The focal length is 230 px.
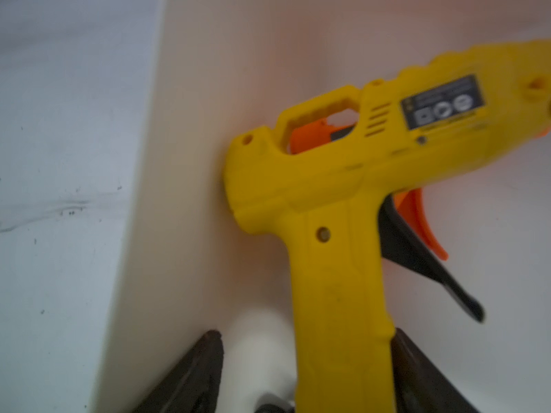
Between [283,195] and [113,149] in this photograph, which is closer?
[283,195]

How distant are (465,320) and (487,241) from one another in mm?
35

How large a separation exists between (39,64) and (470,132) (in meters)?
0.256

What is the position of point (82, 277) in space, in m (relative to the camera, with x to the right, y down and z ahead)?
(-0.120, 0.042, 0.158)

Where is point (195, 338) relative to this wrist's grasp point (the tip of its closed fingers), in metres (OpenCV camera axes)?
(-0.041, -0.002, 0.000)

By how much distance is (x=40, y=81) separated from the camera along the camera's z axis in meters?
0.176

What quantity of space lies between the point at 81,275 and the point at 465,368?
21.8cm

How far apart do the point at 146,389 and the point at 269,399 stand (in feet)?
0.234

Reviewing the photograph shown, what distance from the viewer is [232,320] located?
0.121 meters

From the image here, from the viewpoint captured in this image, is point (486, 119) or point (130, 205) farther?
point (130, 205)

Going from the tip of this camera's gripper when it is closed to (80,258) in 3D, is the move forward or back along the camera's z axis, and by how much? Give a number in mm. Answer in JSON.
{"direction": "forward", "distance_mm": 65}

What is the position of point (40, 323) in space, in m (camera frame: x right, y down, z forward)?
(-0.152, 0.071, 0.166)

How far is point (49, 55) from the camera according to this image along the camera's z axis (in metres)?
0.175

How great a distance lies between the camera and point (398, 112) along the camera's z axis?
0.064 meters

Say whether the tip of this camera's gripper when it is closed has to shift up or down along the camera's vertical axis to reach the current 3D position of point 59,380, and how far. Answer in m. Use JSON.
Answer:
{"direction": "down", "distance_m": 0.052}

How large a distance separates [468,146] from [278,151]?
0.054m

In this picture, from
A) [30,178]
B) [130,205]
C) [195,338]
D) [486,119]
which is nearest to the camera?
[486,119]

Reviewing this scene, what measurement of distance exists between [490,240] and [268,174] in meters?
0.102

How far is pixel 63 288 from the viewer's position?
16.2cm

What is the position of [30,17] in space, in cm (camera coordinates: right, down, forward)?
(-17.2, -12.5, 18.2)

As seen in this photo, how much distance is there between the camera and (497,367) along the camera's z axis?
0.302 ft

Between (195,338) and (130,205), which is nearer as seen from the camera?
(195,338)

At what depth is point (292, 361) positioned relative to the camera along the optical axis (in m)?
0.118

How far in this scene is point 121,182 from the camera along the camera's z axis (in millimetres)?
154

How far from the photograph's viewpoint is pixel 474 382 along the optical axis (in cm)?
9.5

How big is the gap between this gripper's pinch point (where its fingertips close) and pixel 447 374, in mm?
73

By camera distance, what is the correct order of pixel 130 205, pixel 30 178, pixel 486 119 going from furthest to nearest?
pixel 30 178 > pixel 130 205 > pixel 486 119
